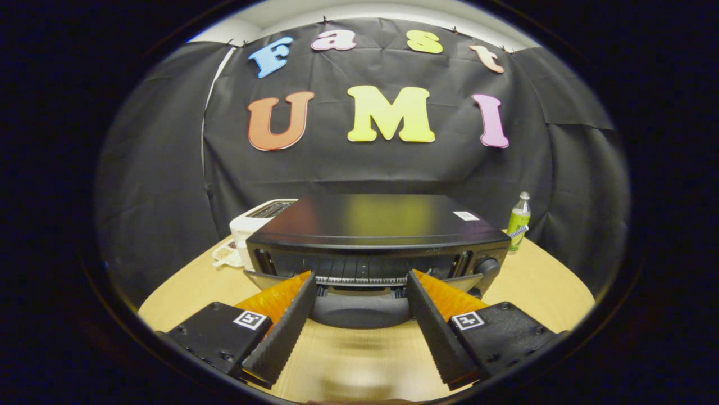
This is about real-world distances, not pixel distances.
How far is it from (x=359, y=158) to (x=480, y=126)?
1.871ft

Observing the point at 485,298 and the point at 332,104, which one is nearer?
the point at 485,298

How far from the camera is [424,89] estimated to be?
0.60 meters

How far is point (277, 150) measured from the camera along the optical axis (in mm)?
673

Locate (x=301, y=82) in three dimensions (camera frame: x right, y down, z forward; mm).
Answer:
(-293, -651, 606)

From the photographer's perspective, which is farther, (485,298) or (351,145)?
(351,145)

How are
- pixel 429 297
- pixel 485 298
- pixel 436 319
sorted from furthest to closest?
1. pixel 485 298
2. pixel 429 297
3. pixel 436 319

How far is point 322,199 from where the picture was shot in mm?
352

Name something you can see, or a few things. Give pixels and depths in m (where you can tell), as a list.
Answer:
- wooden table [539,287]
- black toaster oven [382,223]: 0.237 m
- small white plate [224,256]: 0.382 m
- green bottle [519,220]
- white pop-up toaster [255,223]: 0.307 m
- wire rack [359,270]

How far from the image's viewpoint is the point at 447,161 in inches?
25.85

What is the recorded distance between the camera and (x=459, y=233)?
0.20 metres

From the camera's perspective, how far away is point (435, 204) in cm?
31.1

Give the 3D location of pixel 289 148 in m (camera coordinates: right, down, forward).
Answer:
(-0.315, -0.273, 0.673)

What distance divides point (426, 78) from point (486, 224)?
2.628ft

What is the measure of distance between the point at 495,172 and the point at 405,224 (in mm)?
710

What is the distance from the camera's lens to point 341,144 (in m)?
0.67

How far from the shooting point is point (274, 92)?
2.009ft

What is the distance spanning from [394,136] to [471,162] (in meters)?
0.34
